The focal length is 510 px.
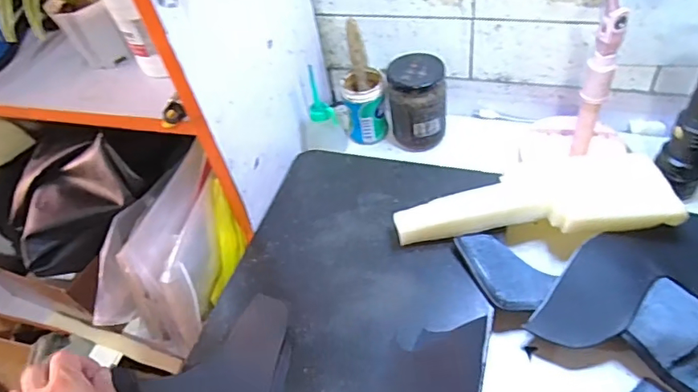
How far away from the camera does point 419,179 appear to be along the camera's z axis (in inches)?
21.97

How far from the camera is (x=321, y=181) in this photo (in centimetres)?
57.6

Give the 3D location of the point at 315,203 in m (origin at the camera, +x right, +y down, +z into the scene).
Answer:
(-0.036, 0.008, 0.557)

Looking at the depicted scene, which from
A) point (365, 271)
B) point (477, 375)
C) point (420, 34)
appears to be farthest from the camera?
point (420, 34)

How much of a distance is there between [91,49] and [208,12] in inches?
6.64

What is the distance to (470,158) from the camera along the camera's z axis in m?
0.602

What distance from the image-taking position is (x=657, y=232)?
0.475 m

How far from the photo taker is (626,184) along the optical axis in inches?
19.28

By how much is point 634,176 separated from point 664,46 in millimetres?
155

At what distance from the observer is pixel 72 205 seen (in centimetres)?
55.5

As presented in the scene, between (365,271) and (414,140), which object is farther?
(414,140)

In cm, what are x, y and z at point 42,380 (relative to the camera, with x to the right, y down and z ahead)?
(-23.7, 14.3, 40.1)

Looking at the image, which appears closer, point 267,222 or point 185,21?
point 185,21

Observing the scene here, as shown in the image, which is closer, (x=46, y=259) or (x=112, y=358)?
(x=46, y=259)

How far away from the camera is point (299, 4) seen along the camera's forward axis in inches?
23.47

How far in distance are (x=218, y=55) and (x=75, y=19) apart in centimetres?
16.2

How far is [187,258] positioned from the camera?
0.490 meters

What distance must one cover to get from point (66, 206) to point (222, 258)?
18.0 centimetres

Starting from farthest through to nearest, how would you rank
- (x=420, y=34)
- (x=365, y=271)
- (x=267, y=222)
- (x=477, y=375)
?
1. (x=420, y=34)
2. (x=267, y=222)
3. (x=365, y=271)
4. (x=477, y=375)

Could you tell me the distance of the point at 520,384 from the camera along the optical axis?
426mm

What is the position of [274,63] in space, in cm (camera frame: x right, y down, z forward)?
(-8.0, -14.2, 55.4)

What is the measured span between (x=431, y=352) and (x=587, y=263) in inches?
6.20

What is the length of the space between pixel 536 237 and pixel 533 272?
0.066 metres
